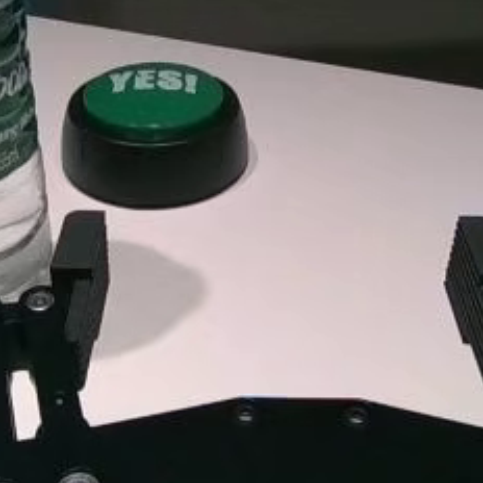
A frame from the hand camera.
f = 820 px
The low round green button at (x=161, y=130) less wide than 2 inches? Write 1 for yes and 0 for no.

0

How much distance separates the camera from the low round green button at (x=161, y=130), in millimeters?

344 millimeters, roughly.

